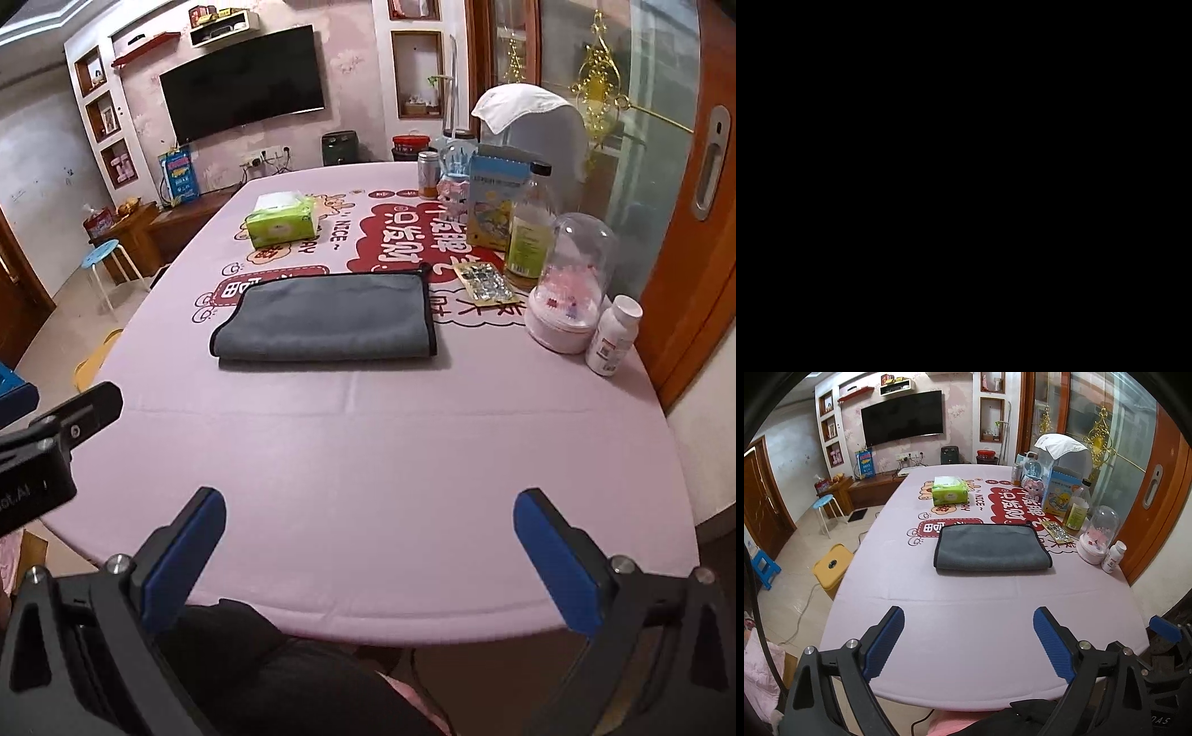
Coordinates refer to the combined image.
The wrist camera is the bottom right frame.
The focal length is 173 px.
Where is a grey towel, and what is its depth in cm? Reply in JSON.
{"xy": [992, 547], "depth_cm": 46.5}
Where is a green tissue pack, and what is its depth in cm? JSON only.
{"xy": [949, 494], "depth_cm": 60.9}
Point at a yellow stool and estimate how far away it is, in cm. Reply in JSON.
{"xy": [832, 567], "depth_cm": 82.3}
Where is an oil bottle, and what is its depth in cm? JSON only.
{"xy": [1076, 512], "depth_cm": 46.7}
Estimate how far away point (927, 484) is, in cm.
79.2
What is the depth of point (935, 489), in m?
0.598
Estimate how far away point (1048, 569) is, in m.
0.428
